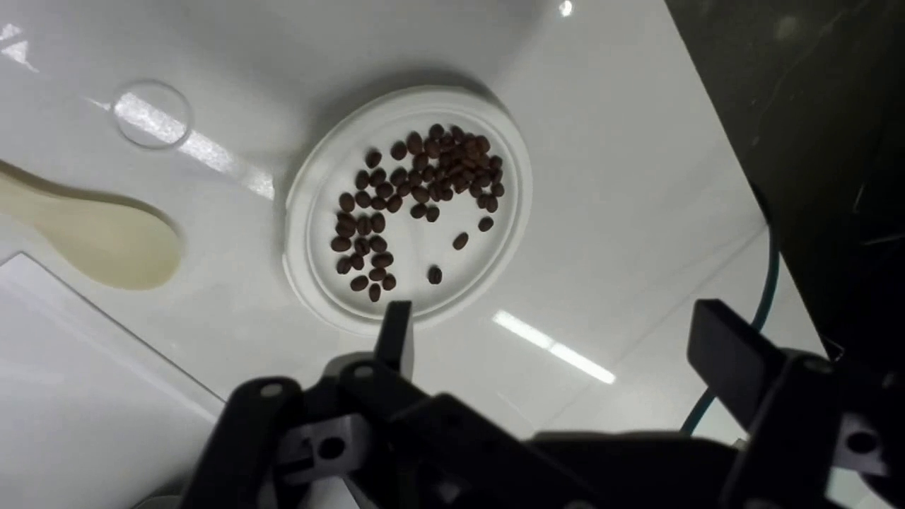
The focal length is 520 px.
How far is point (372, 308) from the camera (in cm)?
30.8
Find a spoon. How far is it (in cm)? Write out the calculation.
Pixel: (120, 240)
Endpoints: (74, 266), (96, 192)
Apparent size = √((96 - 74)² + (266 - 192)²) = 77 px
True size ≈ 3.4 cm
Distance = focal length × true size / apparent size = 520 × 3.4 / 77 = 23.0 cm
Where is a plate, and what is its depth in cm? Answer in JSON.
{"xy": [301, 233], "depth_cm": 25.4}
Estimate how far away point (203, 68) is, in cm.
21.0
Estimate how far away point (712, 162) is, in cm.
41.5
